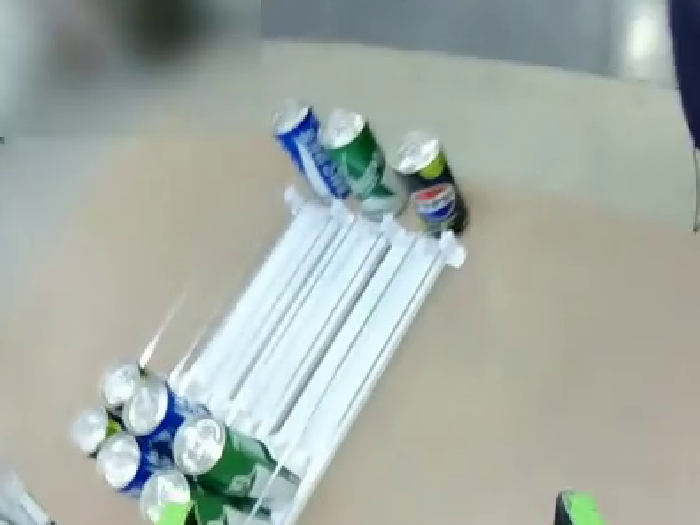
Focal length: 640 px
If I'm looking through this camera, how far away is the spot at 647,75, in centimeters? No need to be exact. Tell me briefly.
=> In camera coordinates, the spot at 647,75 has a depth of 183 centimeters.
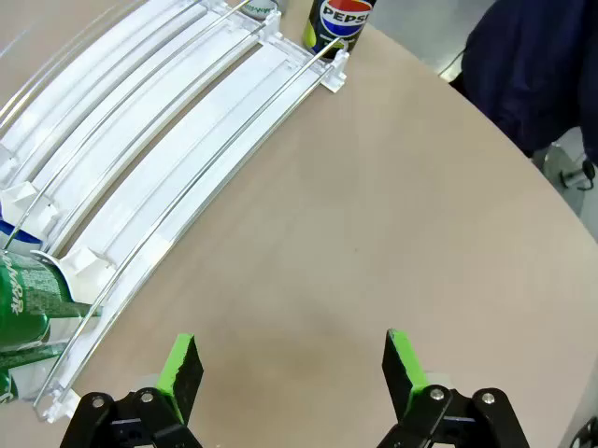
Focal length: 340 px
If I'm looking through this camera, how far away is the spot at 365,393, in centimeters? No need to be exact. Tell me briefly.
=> In camera coordinates, the spot at 365,393 has a depth of 25 centimeters.
